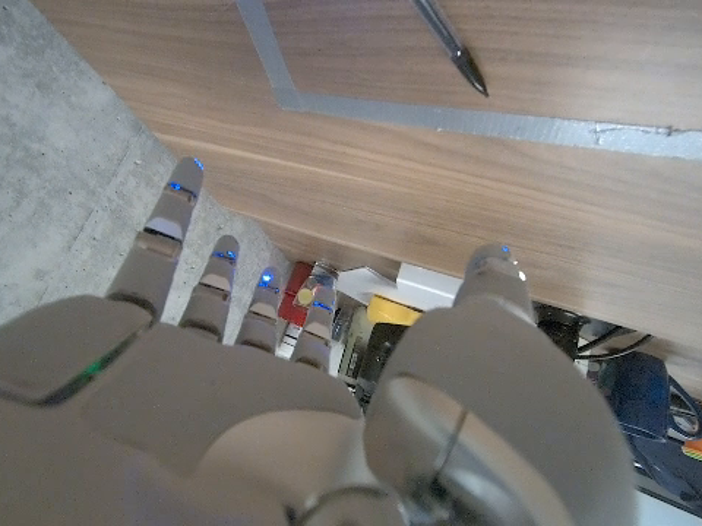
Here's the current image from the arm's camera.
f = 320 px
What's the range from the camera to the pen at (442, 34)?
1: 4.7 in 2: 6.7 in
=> 2
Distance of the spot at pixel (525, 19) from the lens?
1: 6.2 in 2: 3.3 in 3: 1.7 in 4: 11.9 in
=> 1
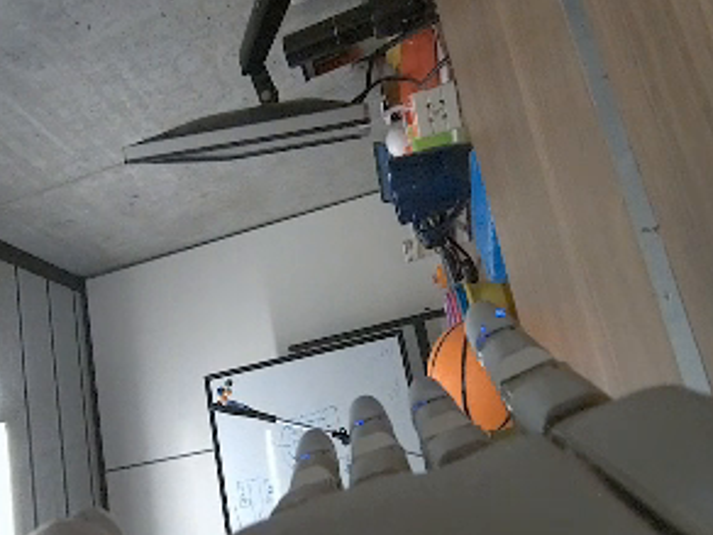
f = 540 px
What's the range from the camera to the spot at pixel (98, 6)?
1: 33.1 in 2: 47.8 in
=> 2
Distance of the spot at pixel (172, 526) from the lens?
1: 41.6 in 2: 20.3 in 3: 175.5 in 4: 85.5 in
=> 4
